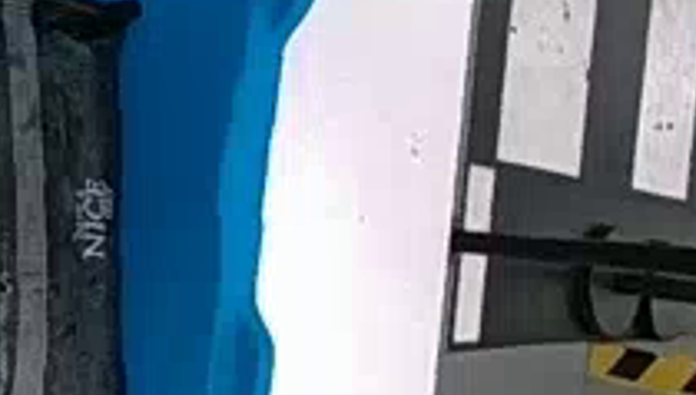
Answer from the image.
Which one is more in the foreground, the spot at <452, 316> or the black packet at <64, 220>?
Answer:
It looks like the black packet at <64, 220> is nearer.
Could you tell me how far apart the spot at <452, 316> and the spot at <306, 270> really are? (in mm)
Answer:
Looks like 1446 mm.
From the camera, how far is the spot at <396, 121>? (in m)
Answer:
About 0.338 m.
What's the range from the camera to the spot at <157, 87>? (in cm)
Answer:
That's 20.2 cm.
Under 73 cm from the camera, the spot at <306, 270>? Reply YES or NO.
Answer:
YES
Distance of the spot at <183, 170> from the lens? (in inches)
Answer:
I'd estimate 7.6 in.
